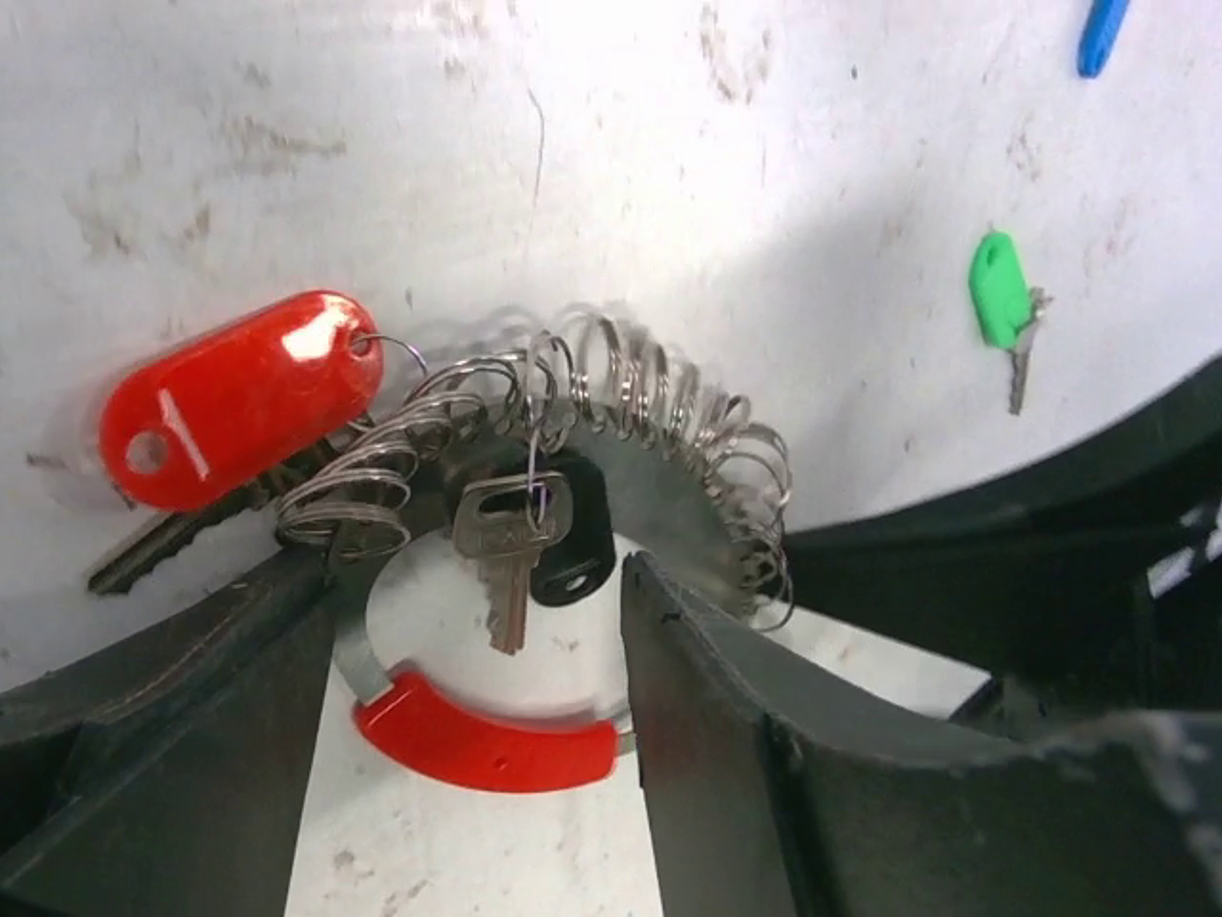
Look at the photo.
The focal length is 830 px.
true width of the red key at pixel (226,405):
2.2 cm.
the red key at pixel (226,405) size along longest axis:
4.6 cm.
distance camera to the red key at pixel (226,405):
12.4 cm.
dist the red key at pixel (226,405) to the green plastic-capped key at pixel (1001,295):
27.2 cm.
